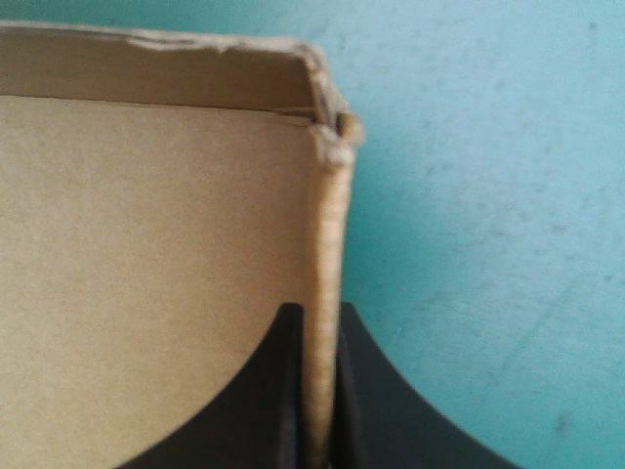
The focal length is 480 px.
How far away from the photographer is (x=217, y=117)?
0.16 m

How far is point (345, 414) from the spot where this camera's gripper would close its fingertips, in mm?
46

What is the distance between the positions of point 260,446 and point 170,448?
0.45 inches

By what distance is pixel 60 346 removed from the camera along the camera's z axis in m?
0.19

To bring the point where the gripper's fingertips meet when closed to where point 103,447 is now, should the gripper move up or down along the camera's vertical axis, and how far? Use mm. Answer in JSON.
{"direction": "down", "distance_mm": 61}

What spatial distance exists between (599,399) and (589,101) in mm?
112

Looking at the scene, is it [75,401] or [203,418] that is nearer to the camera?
[203,418]

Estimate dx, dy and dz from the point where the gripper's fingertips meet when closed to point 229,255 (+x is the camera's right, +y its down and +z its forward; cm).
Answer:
(-3.1, -1.6, 5.3)

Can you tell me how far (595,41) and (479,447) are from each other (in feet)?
0.50

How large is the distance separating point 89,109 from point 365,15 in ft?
0.33

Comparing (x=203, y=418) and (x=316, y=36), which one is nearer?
(x=203, y=418)

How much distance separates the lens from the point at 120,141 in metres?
0.17

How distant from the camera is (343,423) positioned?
0.258ft

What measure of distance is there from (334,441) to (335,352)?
1.6 cm

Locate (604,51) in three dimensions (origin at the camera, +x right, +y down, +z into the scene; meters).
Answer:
(0.098, -0.054, 0.163)

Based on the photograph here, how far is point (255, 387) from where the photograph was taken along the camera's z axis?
81 mm

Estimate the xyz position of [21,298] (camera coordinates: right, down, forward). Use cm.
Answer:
(-10.9, 3.3, 18.4)

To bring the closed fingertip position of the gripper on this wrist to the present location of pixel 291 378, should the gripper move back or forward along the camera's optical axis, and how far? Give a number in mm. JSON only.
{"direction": "back", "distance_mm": 38}

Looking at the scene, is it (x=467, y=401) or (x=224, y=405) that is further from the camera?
(x=467, y=401)

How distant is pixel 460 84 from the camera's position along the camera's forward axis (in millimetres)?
170

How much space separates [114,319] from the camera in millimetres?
183

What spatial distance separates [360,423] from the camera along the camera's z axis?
70mm

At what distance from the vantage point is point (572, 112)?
0.17m

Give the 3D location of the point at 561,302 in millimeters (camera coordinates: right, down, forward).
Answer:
(93, 34, 180)

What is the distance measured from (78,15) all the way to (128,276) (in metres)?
0.10
